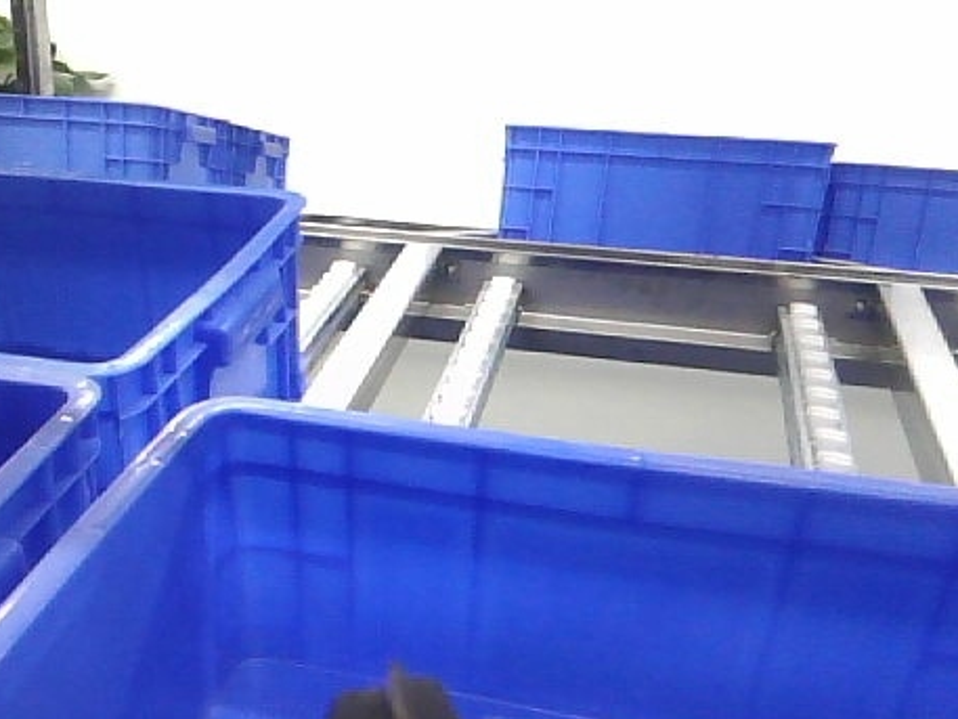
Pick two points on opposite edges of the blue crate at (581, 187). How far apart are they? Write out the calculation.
Physical span ≈ 42.1 cm
Edge pixels: (505, 183), (823, 202)
Apparent span = √((823 − 505)² + (202 − 183)²) = 319 px
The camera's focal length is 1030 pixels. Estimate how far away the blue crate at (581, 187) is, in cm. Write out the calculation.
Distance from the camera = focal length × physical span / apparent span = 1030 × 42.1 / 319 = 135.9 cm
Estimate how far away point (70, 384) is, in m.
0.518
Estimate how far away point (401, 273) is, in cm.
106.5
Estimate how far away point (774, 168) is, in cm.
137.6
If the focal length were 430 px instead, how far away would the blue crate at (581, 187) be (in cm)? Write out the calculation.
Distance from the camera = focal length × physical span / apparent span = 430 × 42.1 / 319 = 56.7 cm
